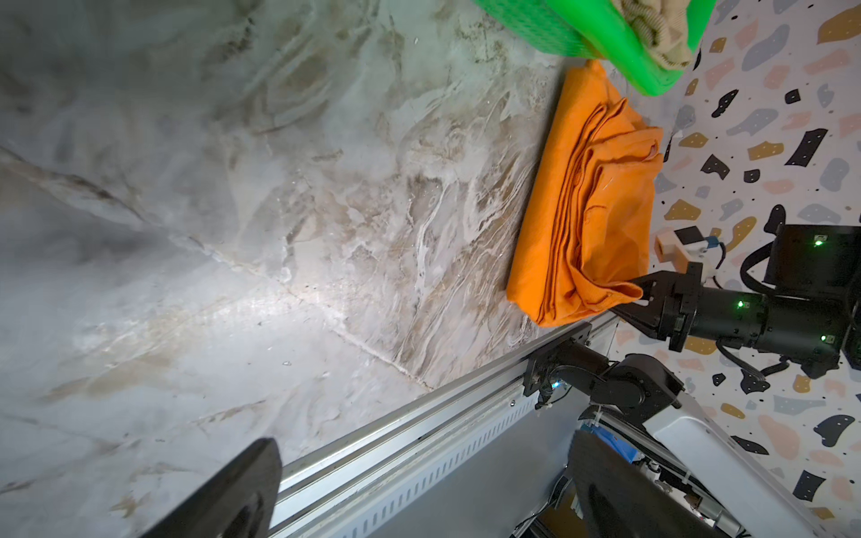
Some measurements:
[request] fingertips—the cloth at [581, 251] distance, in inches?
[reply] 12.1 inches
